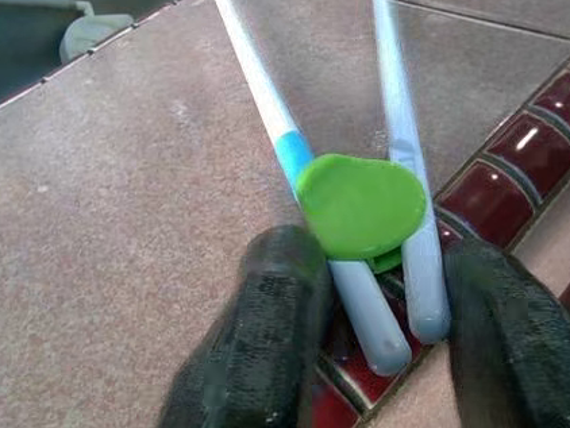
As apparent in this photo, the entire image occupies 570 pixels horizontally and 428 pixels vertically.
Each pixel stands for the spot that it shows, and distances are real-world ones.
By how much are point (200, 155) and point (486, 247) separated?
0.078 m

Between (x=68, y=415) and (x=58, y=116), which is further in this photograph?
(x=58, y=116)

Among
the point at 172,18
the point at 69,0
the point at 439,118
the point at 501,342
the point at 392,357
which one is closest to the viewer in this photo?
the point at 501,342

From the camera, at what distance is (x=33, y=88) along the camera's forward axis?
0.194 metres

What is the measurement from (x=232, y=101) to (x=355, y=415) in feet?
0.318

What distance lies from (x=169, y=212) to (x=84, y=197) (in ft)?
0.090

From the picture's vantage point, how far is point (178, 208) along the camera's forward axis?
0.131m

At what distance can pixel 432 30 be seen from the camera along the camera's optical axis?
0.516 feet

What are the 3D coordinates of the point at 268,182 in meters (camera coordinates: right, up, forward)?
(-0.004, 0.007, 0.128)

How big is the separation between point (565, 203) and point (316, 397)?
0.078 metres

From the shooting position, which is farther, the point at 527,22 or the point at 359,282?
the point at 527,22

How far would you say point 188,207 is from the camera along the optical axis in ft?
0.428

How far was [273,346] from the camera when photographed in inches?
2.64

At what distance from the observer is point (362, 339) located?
3.70 inches

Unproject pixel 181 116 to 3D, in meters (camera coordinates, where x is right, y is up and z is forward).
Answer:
(-0.029, 0.027, 0.157)

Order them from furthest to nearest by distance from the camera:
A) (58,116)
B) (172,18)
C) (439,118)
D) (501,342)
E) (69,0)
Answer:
(69,0), (172,18), (58,116), (439,118), (501,342)

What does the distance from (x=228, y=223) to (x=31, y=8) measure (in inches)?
17.02

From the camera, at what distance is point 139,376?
0.103 m

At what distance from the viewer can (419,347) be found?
95mm

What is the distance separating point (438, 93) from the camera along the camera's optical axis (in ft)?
0.450

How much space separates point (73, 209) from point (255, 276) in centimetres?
7.5

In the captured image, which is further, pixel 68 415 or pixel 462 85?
pixel 462 85

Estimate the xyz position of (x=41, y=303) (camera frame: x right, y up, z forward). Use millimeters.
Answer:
(-52, -19, 123)
